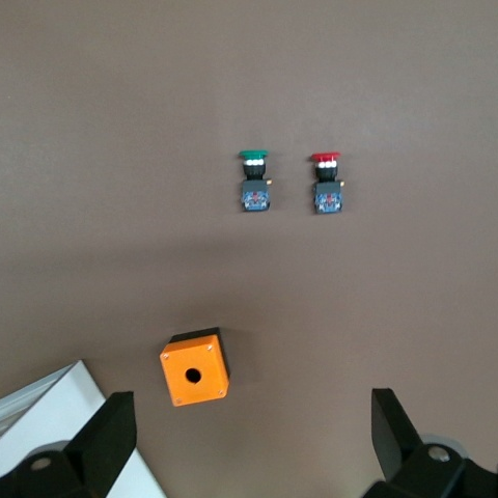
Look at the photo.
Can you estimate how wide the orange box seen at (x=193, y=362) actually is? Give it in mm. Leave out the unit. 82
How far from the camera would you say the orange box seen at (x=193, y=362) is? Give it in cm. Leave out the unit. 53.2
